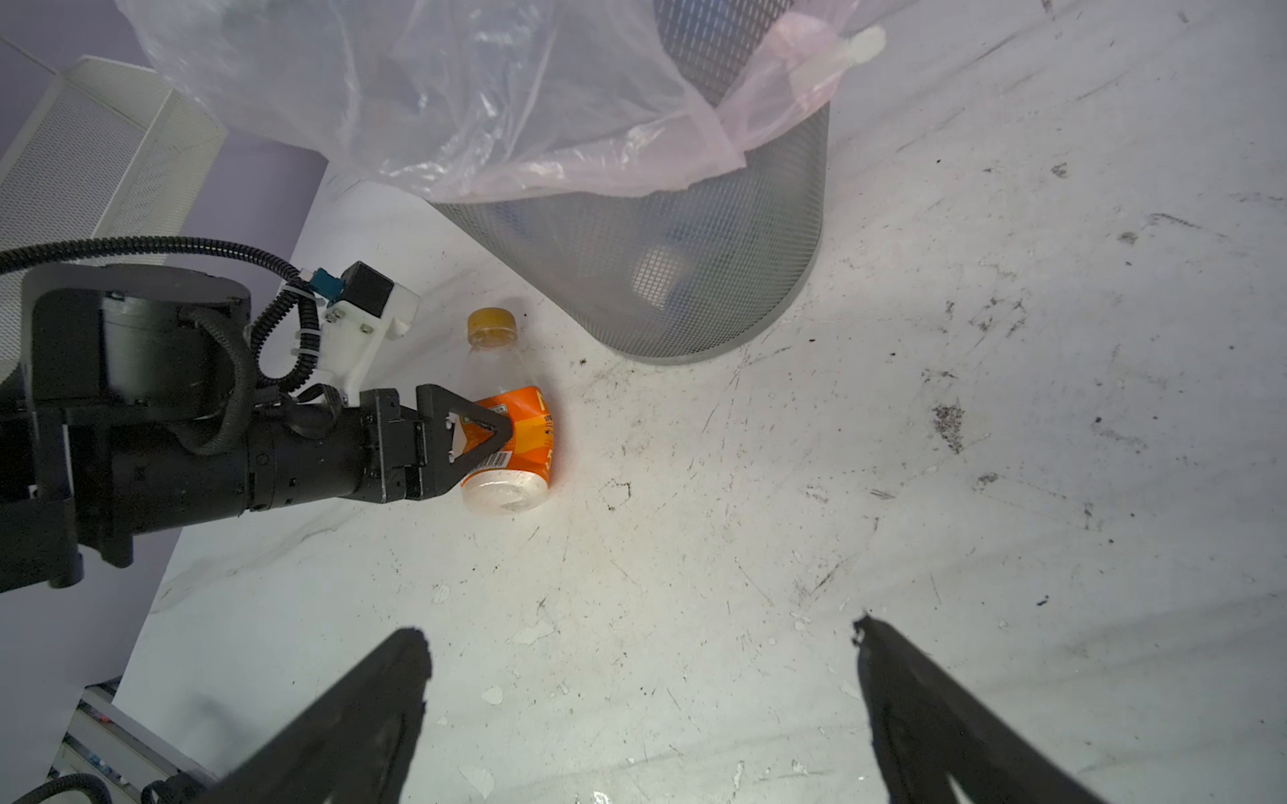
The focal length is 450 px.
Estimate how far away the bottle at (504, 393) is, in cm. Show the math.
True size ≈ 16.4 cm
Edges: (501, 308), (509, 513)
Size in the image = sqrt((509 - 501)^2 + (513 - 308)^2) = 205 px
Depth = focal length * true size / size in the image = 450 * 16.4 / 205 = 36.0 cm
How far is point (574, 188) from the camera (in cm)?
13.8
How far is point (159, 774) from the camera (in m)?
0.41
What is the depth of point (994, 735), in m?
0.06
